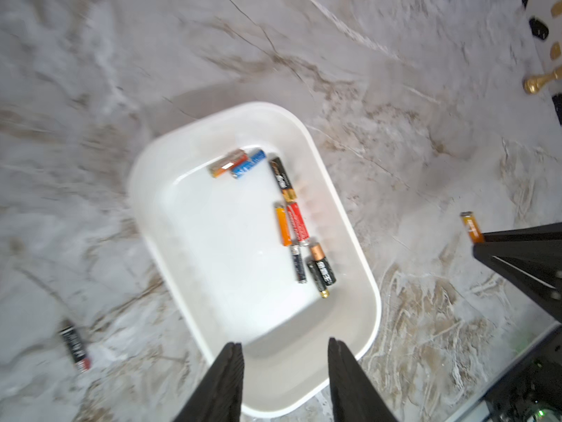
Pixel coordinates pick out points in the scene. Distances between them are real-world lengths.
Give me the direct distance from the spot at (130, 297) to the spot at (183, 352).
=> 3.0 inches
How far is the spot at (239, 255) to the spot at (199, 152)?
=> 4.3 inches
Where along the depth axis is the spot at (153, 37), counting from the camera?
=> 10.3 inches
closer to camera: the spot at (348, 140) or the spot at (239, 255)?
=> the spot at (239, 255)
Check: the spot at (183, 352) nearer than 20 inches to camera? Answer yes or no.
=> yes
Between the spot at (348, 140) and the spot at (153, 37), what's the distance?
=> 9.6 inches
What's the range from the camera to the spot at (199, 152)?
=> 9.7 inches
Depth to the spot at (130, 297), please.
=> 9.4 inches
